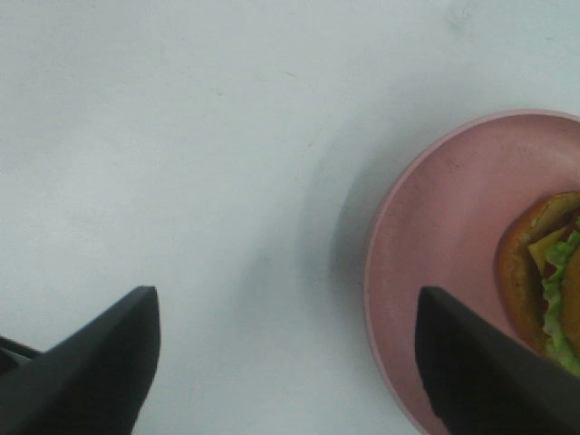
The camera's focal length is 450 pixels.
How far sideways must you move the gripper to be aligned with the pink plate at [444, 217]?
99 mm right.

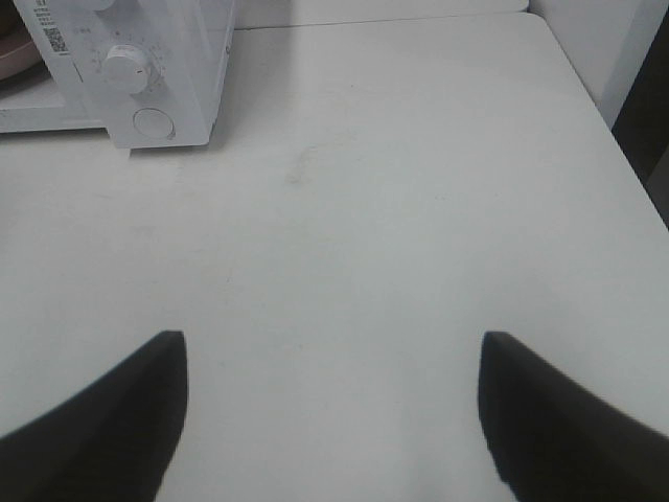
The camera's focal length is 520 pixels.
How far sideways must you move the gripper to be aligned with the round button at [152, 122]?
164 mm left.

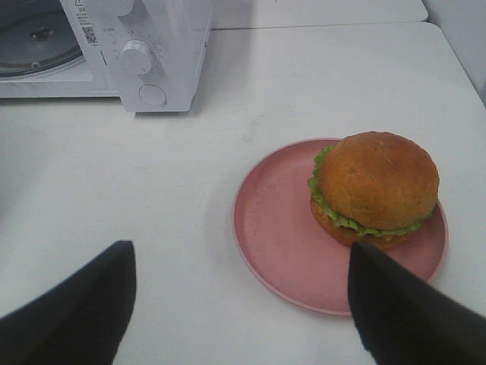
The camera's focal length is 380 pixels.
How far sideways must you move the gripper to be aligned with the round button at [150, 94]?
116 mm left.

